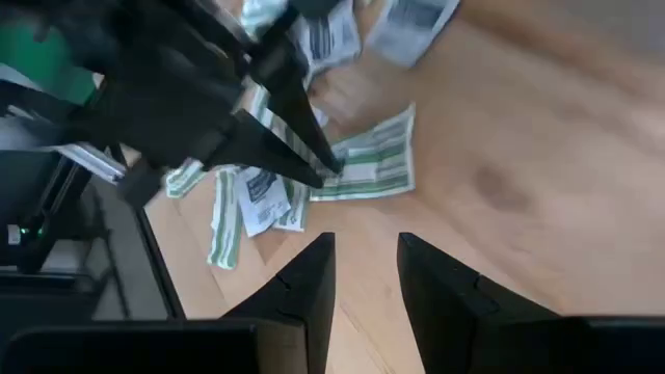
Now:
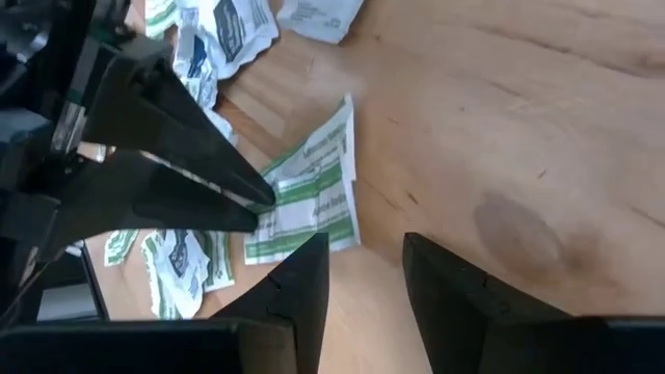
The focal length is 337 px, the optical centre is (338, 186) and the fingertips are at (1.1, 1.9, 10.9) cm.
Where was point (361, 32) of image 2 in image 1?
[424, 62]
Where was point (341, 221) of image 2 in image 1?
[396, 177]
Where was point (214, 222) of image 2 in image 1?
[297, 172]
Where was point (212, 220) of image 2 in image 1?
[296, 169]
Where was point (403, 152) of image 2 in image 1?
[441, 142]
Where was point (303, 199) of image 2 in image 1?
[368, 162]
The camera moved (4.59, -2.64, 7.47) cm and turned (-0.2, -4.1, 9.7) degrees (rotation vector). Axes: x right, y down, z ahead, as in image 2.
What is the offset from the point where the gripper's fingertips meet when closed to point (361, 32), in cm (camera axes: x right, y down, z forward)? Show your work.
Same point in image 1: (424, 62)
Lens distortion: small
Corrected for the turn = (424, 62) rotated by (0.2, 4.1, -9.7) degrees = (427, 43)
Parallax in x = 427 - 361 = 66 px
Pixels from centre = 427 - 338 = 89 px
Depth = (focal length × move right - pixels from centre × move ahead) / parallax = (337 × 4.59 - 89 × 7.47) / 66 = (1546.83 - 664.83) / 66 = 882 / 66 = 13.4 cm
Right of the camera = (x - centre x) × depth / focal length = (361 - 338) × 13.4 / 337 = 0.9 cm
Down from the camera = (y - centre y) × depth / focal length = (32 - 186) × 13.4 / 337 = -6.1 cm
Offset = (right, down, depth) - fingertips = (0.9, -6.1, 13.4) - (1.1, 1.9, 10.9) = (-0.2, -8.0, 2.5) cm
Between the fingers? no
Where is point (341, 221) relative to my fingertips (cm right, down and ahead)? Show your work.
Same point in image 1: (396, 177)
Lens distortion: small
Corrected for the turn = (396, 177) rotated by (0.2, 4.1, -9.7) degrees = (419, 164)
Parallax in x = 419 - 341 = 78 px
Pixels from centre = 419 - 338 = 81 px
Depth = (focal length × move right - pixels from centre × move ahead) / parallax = (337 × 4.59 - 81 × 7.47) / 78 = (1546.83 - 605.07) / 78 = 941.76 / 78 = 12.1 cm
Right of the camera = (x - centre x) × depth / focal length = (341 - 338) × 12.1 / 337 = 0.1 cm
Down from the camera = (y - centre y) × depth / focal length = (221 - 186) × 12.1 / 337 = 1.3 cm
Offset = (right, down, depth) - fingertips = (0.1, 1.3, 12.1) - (1.1, 1.9, 10.9) = (-1.0, -0.6, 1.2) cm
Between the fingers? maybe
